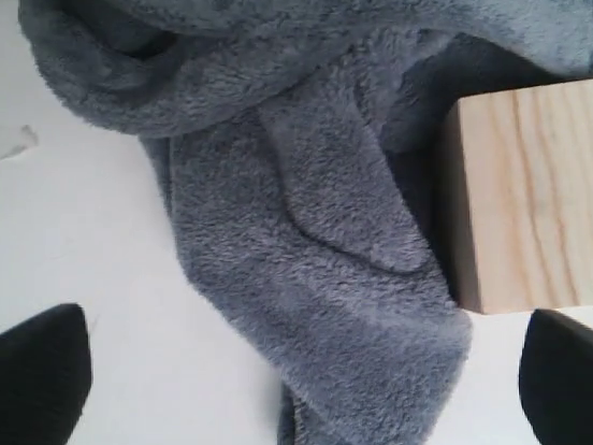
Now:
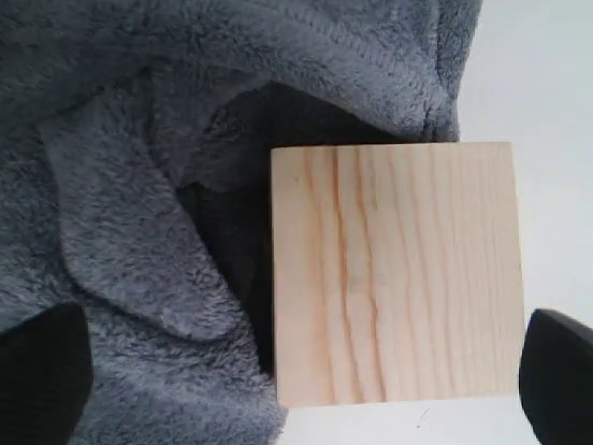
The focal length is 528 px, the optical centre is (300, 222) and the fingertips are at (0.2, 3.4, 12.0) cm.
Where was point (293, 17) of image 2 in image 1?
out of view
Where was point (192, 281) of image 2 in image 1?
[395, 219]
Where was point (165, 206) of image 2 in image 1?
[375, 156]
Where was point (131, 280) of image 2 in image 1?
[349, 220]
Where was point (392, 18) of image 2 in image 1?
out of view
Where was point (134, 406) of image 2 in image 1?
[350, 330]
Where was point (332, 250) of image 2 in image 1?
[519, 180]
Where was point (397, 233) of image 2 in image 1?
[576, 159]
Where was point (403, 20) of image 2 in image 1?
out of view
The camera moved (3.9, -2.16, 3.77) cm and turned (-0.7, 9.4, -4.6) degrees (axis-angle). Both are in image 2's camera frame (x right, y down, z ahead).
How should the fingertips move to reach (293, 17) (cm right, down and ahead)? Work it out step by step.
Same point in image 1: out of view, so can't triangulate
Depth by eye ~ 14.9 cm
Right of the camera = (x - centre x) * depth / focal length = (293 - 300) * 14.9 / 528 = -0.2 cm
Down from the camera = (y - centre y) * depth / focal length = (17 - 222) * 14.9 / 528 = -5.8 cm
From the fingertips = (right, down, depth) - fingertips = (-0.2, -5.8, 14.9) - (0.2, 3.4, 12.0) = (-0.4, -9.2, 2.9) cm
Is that point where the fingertips would close? no
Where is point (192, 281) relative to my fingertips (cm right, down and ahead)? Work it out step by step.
Same point in image 1: (395, 219)
Lens distortion: small
Without the rotation = (395, 219) rotated by (0.7, -9.4, 4.6) degrees = (308, 217)
Shift in x = 308 - 192 = 116 px
Pixels from centre = 308 - 300 = 8 px
Depth = (focal length * move right - pixels from centre * move ahead) / shift = (528 * 3.9 - 8 * 3.77) / 116 = (2059.2 - 30.16) / 116 = 2029.04 / 116 = 17.5 cm
Right of the camera = (x - centre x) * depth / focal length = (192 - 300) * 17.5 / 528 = -3.6 cm
Down from the camera = (y - centre y) * depth / focal length = (281 - 222) * 17.5 / 528 = 2.0 cm
From the fingertips = (right, down, depth) - fingertips = (-3.6, 2.0, 17.5) - (0.2, 3.4, 12.0) = (-3.8, -1.4, 5.5) cm
Is that point where the fingertips would close? no
